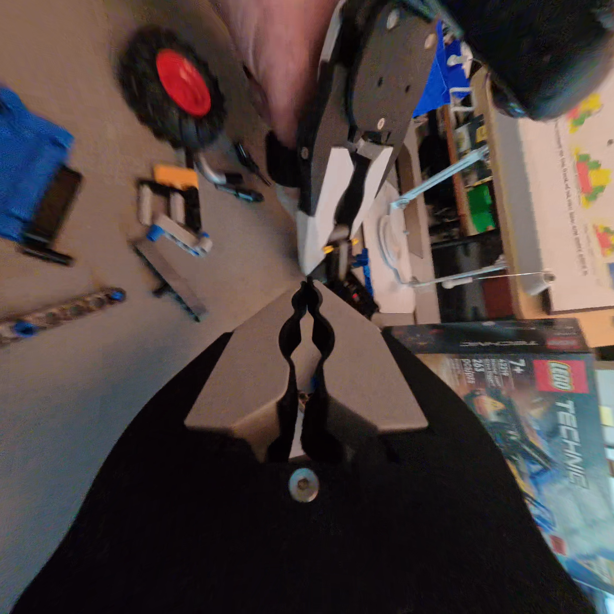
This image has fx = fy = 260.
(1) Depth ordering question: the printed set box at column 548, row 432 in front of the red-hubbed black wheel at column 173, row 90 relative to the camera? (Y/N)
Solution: N.
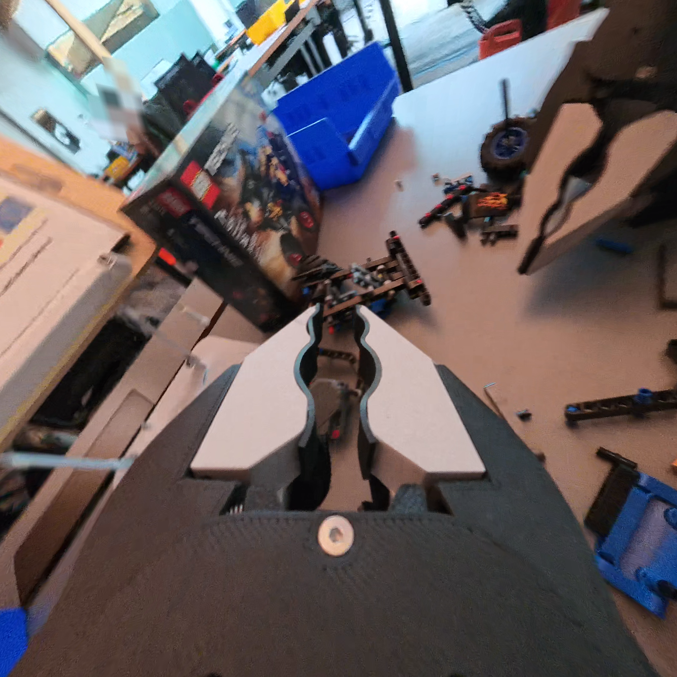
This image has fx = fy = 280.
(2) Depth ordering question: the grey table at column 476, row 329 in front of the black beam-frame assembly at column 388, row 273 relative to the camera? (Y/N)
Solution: Y.
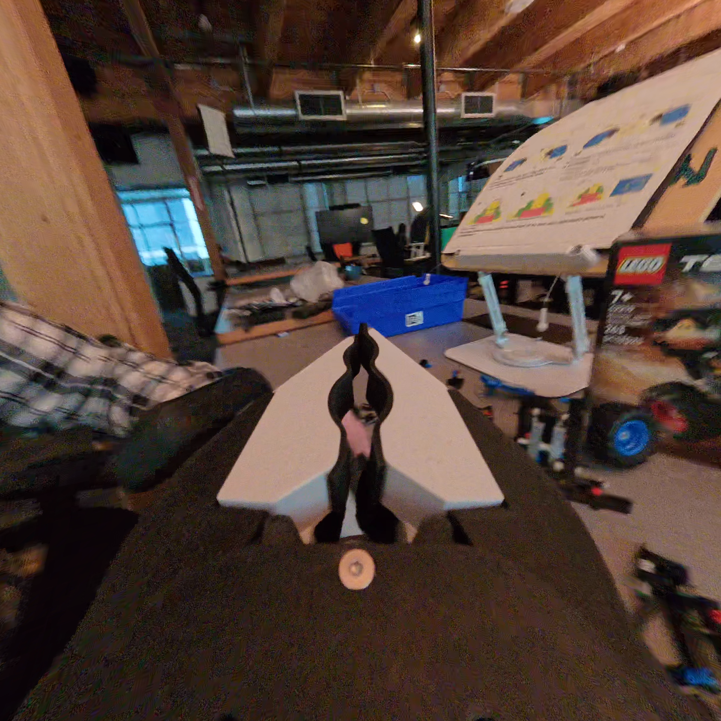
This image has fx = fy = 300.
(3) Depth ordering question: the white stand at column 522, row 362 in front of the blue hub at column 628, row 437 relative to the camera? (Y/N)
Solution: N.
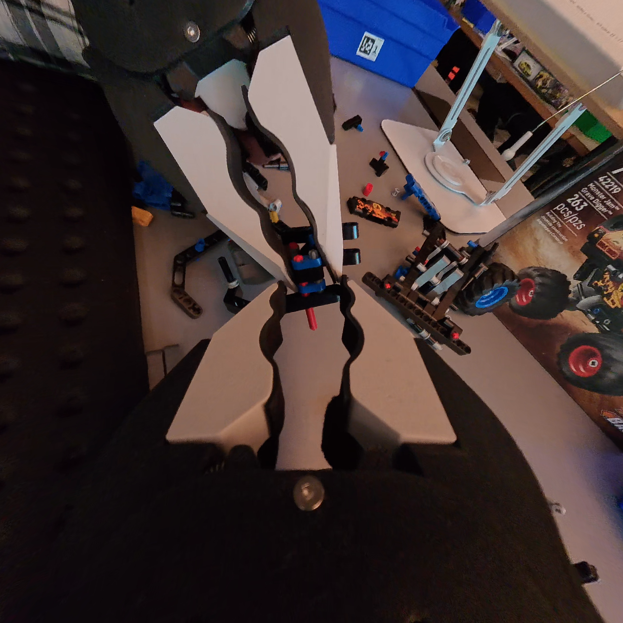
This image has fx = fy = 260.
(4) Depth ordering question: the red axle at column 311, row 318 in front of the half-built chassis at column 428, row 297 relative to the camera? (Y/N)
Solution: Y.
